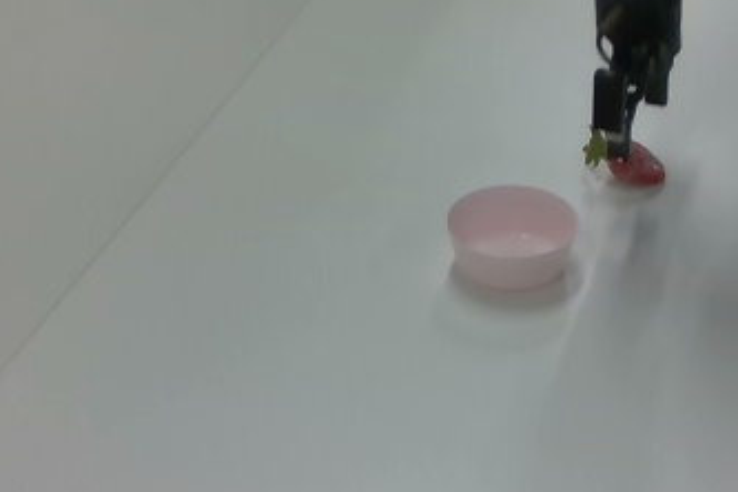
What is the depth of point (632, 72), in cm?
120.4
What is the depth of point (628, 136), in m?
1.238
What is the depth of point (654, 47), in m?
1.231
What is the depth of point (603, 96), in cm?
119.8
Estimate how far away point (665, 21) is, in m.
1.176
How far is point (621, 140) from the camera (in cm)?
123.6
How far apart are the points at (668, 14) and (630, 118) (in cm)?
9.9
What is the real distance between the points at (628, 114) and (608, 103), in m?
0.032
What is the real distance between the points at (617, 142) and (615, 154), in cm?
1.4
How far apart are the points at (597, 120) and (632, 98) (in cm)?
3.9
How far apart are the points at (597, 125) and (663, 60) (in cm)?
10.3
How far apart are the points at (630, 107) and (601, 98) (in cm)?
3.6
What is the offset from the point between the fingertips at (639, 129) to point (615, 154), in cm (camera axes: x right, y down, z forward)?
-3.2, 2.7, -3.8
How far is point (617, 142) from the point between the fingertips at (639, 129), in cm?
6.1
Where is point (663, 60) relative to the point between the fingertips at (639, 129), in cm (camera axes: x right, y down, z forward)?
1.4, -6.0, -3.2
